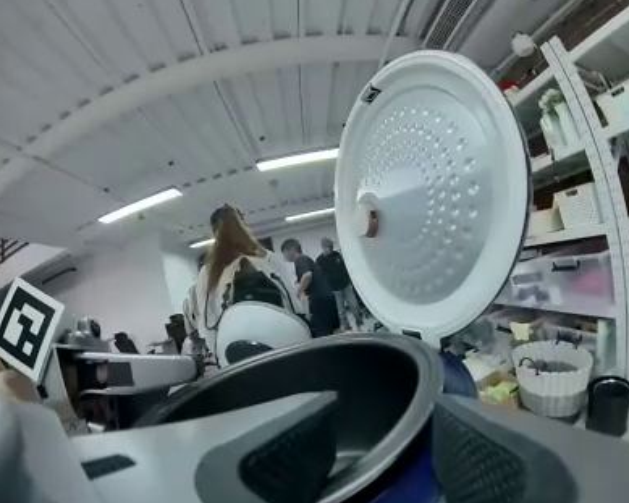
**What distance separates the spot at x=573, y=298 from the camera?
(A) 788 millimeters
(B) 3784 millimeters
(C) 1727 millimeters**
A

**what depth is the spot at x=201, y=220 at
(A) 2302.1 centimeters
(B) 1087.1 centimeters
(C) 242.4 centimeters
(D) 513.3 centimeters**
D

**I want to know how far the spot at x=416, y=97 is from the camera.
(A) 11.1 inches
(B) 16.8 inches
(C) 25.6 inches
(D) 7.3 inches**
D

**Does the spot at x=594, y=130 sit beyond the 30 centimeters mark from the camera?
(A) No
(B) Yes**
B

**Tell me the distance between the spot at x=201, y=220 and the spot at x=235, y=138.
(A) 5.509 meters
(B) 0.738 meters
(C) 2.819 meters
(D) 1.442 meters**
C

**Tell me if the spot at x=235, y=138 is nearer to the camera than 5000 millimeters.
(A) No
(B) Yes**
B

